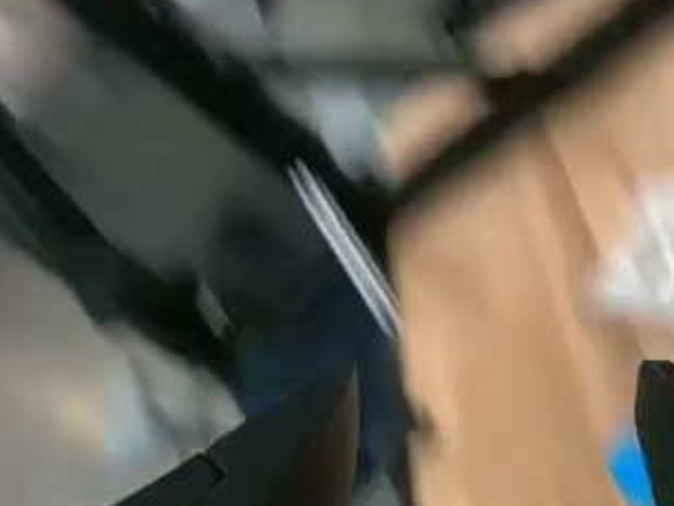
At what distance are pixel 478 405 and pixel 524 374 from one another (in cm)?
4.2

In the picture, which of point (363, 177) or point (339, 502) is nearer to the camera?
point (339, 502)

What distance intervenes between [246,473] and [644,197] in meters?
0.463

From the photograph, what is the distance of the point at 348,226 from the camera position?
649 mm

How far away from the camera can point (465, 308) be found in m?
0.558

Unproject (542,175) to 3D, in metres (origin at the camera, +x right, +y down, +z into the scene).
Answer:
(0.170, -0.063, 0.574)

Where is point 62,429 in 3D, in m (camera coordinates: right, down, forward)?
(-1.156, 0.758, 3.196)

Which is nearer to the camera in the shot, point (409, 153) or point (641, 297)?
point (641, 297)

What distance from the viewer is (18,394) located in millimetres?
3445

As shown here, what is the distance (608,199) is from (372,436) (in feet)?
0.823

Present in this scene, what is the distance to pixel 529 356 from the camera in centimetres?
47.9

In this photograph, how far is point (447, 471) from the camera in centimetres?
47.9

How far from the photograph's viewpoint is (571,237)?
0.510 meters

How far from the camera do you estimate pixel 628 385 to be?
1.330ft

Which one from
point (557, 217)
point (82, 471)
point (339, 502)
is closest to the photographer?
point (339, 502)

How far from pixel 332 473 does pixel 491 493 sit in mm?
387

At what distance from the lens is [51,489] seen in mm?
2967

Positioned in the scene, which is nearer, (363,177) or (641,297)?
(641,297)

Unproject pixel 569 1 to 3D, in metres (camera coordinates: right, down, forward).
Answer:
(0.223, -0.242, 0.667)

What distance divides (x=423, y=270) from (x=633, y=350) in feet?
0.786

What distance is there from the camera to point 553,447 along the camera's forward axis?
1.389ft

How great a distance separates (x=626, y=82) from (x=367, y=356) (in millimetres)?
316

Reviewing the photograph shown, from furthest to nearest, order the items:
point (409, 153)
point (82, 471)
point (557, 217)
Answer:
point (82, 471) > point (409, 153) > point (557, 217)
